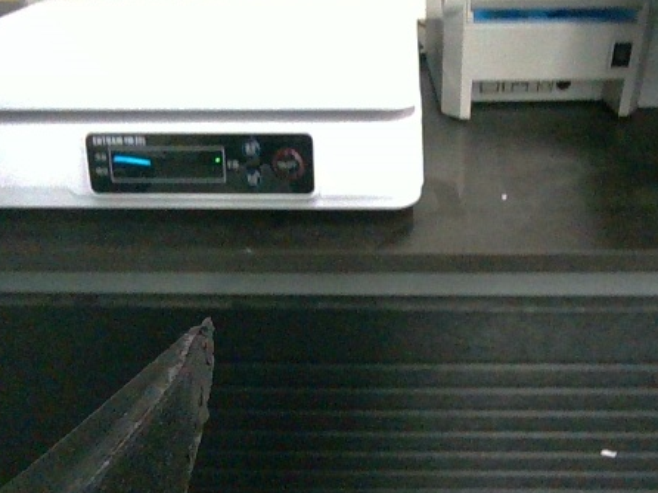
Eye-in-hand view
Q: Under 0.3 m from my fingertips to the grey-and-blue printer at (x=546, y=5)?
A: No
